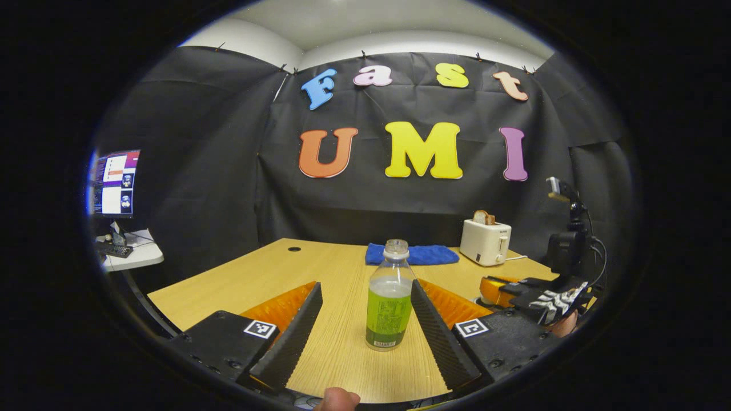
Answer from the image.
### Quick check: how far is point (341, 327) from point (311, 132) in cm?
Approximately 90.3 cm.

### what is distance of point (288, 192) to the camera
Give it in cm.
Approximately 79.9 cm.

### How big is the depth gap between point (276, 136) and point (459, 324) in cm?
Approximately 75.9 cm.

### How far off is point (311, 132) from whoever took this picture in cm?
Approximately 80.9 cm.

